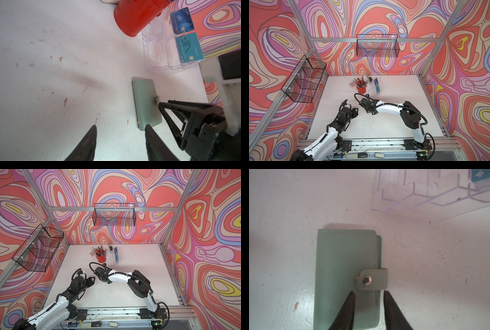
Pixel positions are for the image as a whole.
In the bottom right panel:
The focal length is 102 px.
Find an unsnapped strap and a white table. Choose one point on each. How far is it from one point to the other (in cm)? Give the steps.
Unsnapped strap: pixel (374, 278), depth ≈ 11.6 cm
White table: pixel (275, 211), depth ≈ 12.3 cm
Difference across the image ≈ 14.0 cm
Depth difference = 12.3 − 11.6 = 0.7 cm
Distance = √(difference across the image² + depth difference²) = √(14.0² + 0.7²) = 14.0 cm
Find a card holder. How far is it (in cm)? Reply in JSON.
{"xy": [346, 258], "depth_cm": 11.5}
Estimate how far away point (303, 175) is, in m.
0.132
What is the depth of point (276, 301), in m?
0.116
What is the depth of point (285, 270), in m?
0.120
